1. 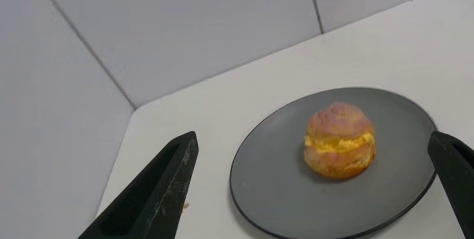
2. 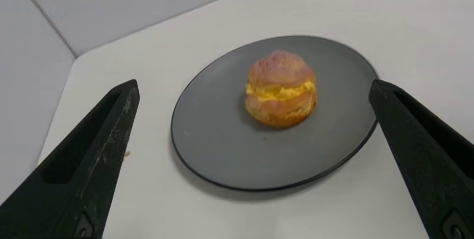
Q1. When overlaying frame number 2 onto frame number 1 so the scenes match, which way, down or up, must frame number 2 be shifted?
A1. down

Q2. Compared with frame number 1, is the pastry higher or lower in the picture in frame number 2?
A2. higher

